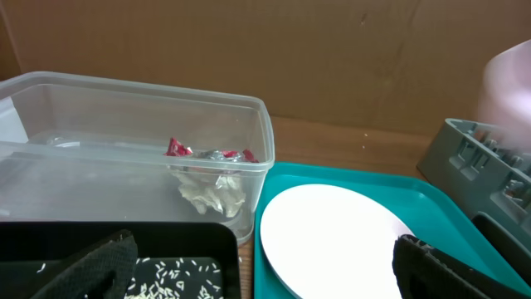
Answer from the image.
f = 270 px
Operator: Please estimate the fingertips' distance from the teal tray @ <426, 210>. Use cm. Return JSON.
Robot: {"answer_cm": 39.9}
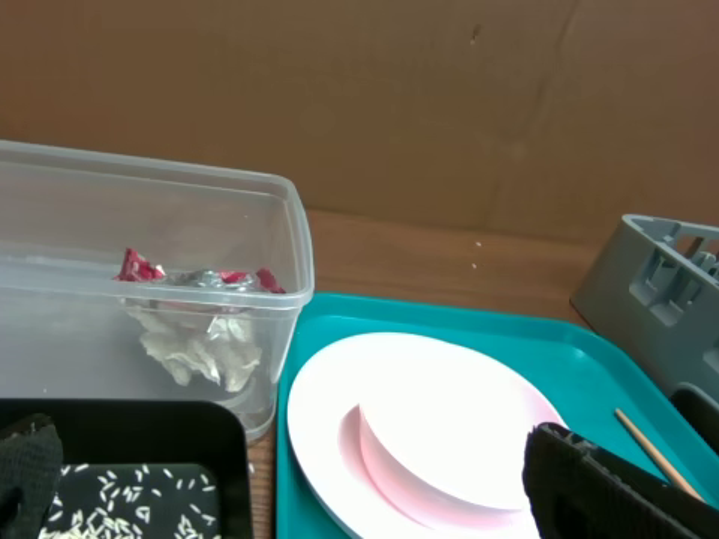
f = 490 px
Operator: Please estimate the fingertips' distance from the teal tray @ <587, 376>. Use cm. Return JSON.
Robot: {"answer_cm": 40.2}
